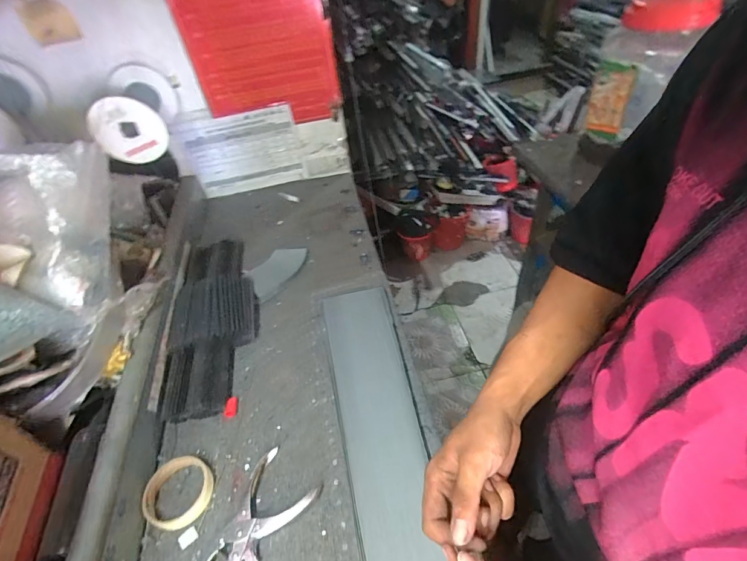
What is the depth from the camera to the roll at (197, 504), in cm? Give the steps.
Opposite edges: (177, 456), (177, 530)
Actual span parallel to the image plane ≈ 10.1 cm
Apparent span = 530 - 456 = 74 px
Focal length ≈ 380 px
Distance from the camera = focal length × actual span / apparent span = 380 × 10.1 / 74 = 51.9 cm
